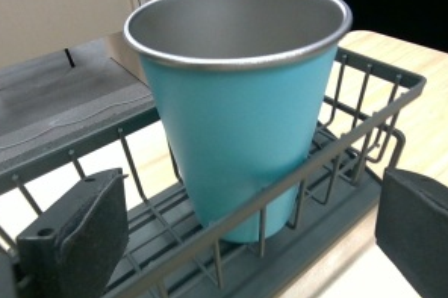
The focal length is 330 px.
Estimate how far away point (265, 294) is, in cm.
19.5
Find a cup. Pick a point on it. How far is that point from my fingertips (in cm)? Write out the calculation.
Where the fingertips would meet: pixel (253, 183), depth: about 11.4 cm
Cup: pixel (233, 41), depth: about 16.7 cm
Ahead = object depth - fingertip depth = 16.7 - 11.4 = 5.3 cm
Right of the fingertips: about -0.5 cm
Down from the fingertips: about -6.9 cm
Straight-line distance = sqrt(ahead^2 + right^2 + down^2) = sqrt(5.3^2 + (-0.5)^2 + (-6.9)^2) = 8.7 cm
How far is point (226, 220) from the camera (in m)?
0.126
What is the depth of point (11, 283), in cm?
5.5
